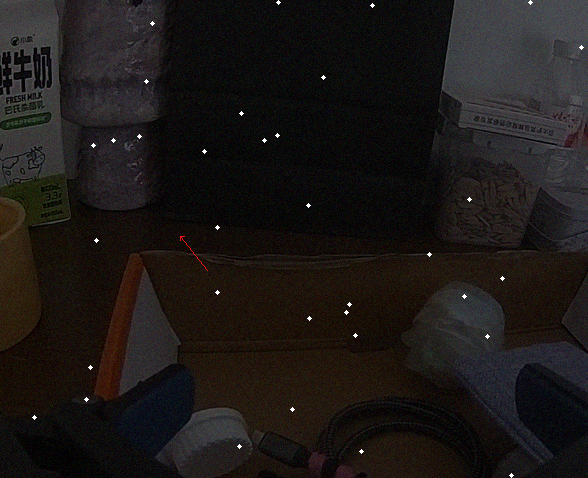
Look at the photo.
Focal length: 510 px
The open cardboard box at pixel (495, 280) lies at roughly 12.8 inches from the camera.
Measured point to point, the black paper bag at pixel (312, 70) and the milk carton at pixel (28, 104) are 10.5 inches apart.
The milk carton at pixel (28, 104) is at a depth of 16.1 inches.
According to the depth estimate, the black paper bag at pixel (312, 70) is 17.3 inches from the camera.
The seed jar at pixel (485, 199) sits 18.5 inches from the camera.
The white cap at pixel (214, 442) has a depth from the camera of 8.1 inches.
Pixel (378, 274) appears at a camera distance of 12.1 inches.
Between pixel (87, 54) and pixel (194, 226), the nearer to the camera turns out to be pixel (87, 54).
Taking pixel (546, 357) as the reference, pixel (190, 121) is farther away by 8.4 inches.
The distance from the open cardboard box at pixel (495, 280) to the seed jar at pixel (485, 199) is 6.6 inches.
